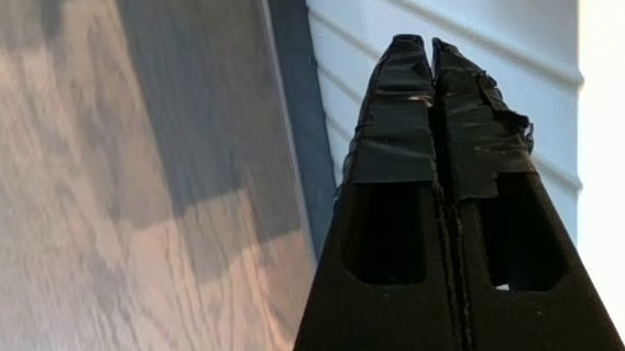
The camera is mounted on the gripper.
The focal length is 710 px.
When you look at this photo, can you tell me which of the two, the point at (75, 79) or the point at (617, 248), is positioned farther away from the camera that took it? The point at (75, 79).
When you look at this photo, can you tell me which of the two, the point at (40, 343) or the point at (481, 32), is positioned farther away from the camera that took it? The point at (40, 343).
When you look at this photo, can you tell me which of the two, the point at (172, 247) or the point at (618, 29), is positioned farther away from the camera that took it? The point at (172, 247).
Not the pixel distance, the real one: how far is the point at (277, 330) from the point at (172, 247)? Around 140 millimetres.
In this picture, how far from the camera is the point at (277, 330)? Estimated at 669 millimetres.
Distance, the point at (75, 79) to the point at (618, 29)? roughly 453 millimetres
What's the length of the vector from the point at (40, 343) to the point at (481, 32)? About 532 millimetres, straight-line.
